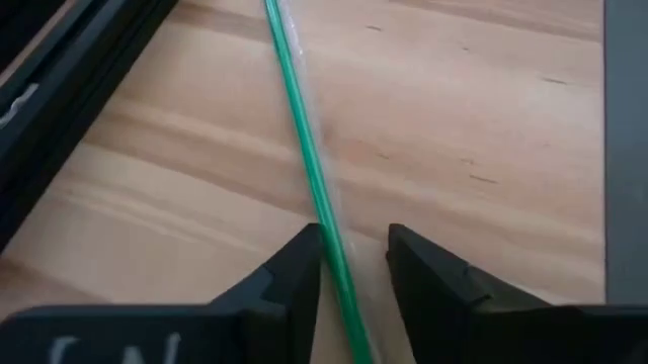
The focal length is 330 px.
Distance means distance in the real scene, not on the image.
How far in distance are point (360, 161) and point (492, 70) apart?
67 mm

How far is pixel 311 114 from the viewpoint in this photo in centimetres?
12.4

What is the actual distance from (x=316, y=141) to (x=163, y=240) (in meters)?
0.063

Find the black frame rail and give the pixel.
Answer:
(61, 70)

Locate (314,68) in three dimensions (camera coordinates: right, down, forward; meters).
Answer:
(-0.005, -0.047, 0.132)

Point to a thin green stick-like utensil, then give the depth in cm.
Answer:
(299, 131), 12.1 cm

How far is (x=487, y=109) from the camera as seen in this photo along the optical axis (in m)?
0.125

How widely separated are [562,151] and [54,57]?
19.6cm

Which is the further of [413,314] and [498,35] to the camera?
[498,35]

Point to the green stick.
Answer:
(329, 248)

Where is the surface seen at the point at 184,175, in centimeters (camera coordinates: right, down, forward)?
(-5.1, -0.3, 11.7)

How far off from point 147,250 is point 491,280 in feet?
0.337

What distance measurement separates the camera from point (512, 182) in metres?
0.115

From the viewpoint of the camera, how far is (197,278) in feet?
0.346

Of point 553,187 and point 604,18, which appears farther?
point 604,18

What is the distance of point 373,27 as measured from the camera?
5.45 inches

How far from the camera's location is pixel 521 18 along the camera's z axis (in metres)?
0.140

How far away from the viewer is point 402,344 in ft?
0.323

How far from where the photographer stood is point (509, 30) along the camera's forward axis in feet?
0.450

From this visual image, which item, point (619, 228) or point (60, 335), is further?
point (619, 228)
